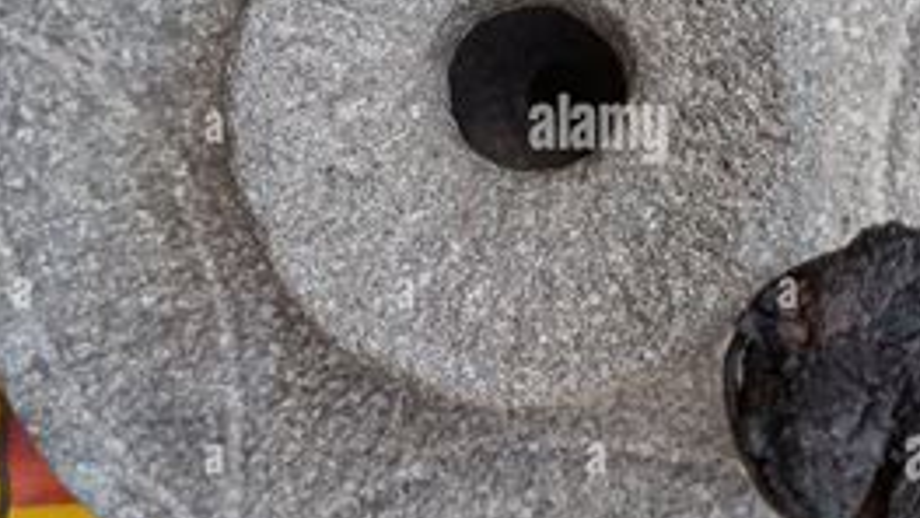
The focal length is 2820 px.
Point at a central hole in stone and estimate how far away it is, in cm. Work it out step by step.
Pixel: (533, 85)
Edges: (456, 120), (613, 47)
Apparent size = √((613 - 456)² + (120 - 47)²) = 173 px
Real size ≈ 5.0 cm
Depth = focal length · real size / apparent size = 2820 · 5.0 / 173 = 81.5 cm
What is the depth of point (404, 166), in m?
0.739
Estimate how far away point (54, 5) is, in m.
0.771
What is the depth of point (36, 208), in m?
0.778
